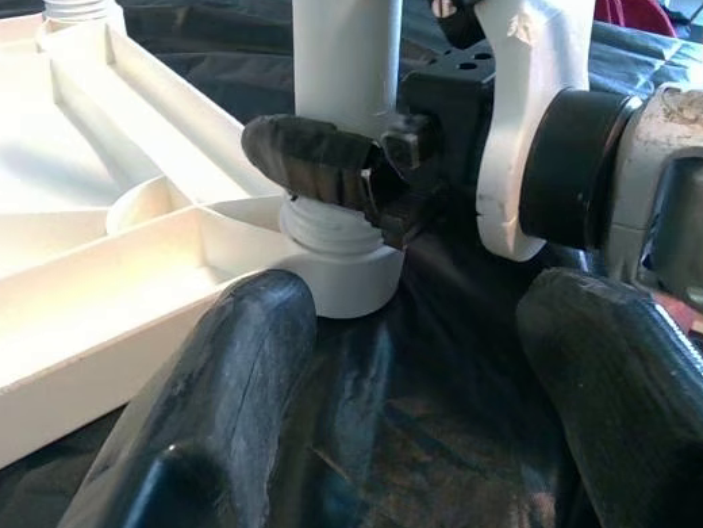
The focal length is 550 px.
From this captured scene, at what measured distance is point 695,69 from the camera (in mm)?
420

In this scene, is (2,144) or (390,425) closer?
(390,425)

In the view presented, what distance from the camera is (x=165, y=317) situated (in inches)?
6.11

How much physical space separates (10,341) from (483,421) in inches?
5.90

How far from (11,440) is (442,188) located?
5.37 inches

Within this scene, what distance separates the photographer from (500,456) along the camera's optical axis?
166mm

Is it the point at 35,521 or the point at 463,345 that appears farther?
the point at 463,345

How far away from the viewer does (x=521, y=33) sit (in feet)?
0.382

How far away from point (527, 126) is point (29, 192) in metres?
0.218

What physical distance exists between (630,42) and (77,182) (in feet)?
1.487

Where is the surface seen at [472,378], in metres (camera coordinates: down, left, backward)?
(0.039, -0.042, -0.187)

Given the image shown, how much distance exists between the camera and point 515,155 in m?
0.128

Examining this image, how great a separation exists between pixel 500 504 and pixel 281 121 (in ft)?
0.431

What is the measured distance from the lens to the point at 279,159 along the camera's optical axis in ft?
0.559

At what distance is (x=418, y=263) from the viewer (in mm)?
230

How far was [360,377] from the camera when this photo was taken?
0.617 feet

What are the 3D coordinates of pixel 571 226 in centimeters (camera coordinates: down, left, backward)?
(-0.9, -5.4, -13.1)

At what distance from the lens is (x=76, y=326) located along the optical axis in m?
0.182

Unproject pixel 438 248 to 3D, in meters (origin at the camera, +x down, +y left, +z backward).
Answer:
(-0.007, -0.038, -0.236)

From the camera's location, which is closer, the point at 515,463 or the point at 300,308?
the point at 300,308

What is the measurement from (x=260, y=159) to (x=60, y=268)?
0.234ft

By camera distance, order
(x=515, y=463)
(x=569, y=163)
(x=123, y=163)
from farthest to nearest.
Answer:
(x=123, y=163)
(x=515, y=463)
(x=569, y=163)

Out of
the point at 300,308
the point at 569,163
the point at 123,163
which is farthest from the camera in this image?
the point at 123,163
